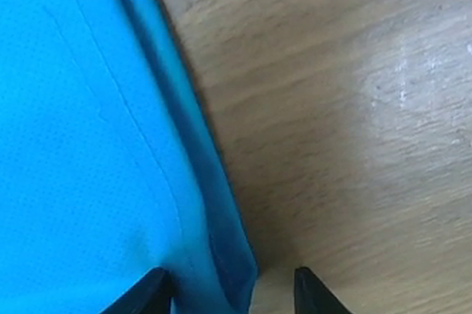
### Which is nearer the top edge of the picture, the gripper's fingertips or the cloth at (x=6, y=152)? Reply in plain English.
The cloth at (x=6, y=152) is nearer the top of the picture than the gripper's fingertips.

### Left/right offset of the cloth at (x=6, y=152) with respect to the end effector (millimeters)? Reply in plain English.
The left/right displacement of the cloth at (x=6, y=152) relative to the tool tip is 54mm left.

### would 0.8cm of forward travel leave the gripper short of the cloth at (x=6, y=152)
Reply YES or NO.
YES

